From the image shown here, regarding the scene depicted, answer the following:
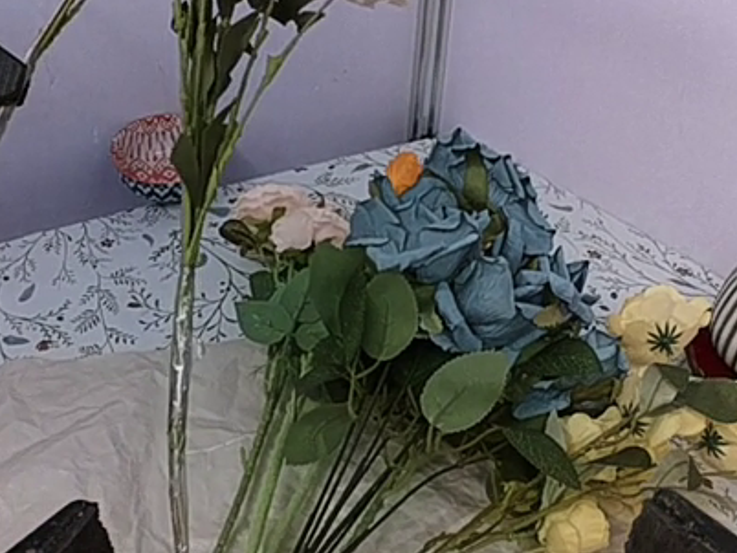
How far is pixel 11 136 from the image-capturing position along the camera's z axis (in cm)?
54.0

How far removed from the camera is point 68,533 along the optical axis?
0.085m

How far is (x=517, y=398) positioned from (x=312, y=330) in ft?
0.449

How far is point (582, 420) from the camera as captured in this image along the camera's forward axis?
0.329m

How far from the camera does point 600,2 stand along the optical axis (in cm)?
55.9

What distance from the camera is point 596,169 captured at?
2.086 ft

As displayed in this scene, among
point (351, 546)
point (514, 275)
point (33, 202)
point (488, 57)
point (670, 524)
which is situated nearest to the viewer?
point (670, 524)

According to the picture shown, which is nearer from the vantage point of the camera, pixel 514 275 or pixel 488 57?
pixel 514 275

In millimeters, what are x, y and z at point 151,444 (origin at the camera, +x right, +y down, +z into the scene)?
(-130, 103, 353)

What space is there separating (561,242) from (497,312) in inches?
11.78

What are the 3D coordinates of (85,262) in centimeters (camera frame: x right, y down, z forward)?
(-24.5, -0.9, 50.5)

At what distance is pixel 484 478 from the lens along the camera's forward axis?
1.143 feet

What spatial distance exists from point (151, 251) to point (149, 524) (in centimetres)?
28.2

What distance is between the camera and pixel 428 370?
310 mm

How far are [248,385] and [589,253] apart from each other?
0.345 meters

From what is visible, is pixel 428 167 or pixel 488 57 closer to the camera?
pixel 428 167

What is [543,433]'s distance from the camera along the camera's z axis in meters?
0.305

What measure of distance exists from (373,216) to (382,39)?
1.524 ft

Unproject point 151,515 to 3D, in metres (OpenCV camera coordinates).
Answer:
(-0.117, 0.132, 0.311)

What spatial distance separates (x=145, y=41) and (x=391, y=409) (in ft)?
1.514

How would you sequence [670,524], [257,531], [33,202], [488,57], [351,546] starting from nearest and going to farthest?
[670,524] < [351,546] < [257,531] < [33,202] < [488,57]

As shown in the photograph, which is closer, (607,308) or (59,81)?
(607,308)

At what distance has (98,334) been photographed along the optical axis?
0.433 meters
